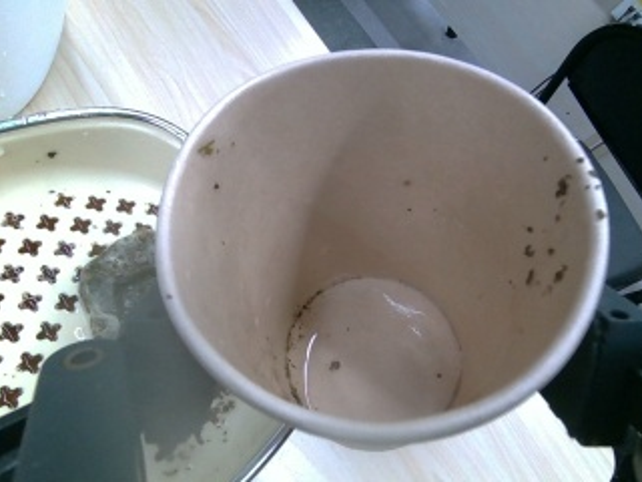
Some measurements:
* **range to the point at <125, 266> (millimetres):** 168
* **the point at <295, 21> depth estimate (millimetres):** 450
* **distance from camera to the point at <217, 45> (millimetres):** 389
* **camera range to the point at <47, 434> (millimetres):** 52
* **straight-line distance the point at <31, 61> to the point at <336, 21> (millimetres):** 1491
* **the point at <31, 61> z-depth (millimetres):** 269
